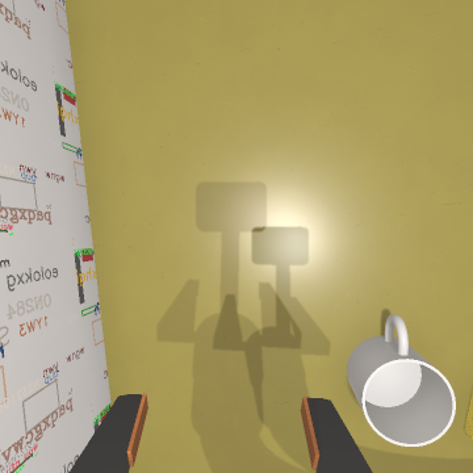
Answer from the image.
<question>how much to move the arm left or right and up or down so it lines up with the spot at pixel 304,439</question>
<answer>You'd go 9.7 cm to the right and 31.9 cm down.</answer>
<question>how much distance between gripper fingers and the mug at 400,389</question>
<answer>The mug at 400,389 is 38.2 cm away.</answer>
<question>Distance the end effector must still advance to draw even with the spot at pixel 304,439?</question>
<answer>Approximately 19.0 cm.</answer>
